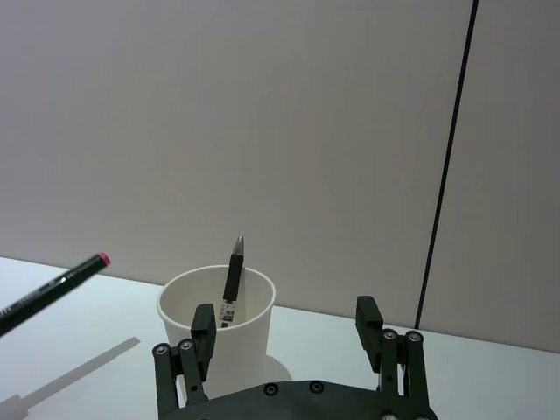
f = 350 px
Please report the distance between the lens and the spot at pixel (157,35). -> 357 mm.
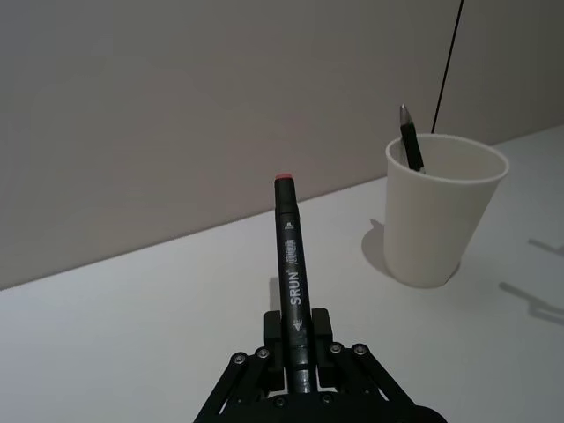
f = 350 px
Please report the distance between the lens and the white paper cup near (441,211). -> 246 mm.
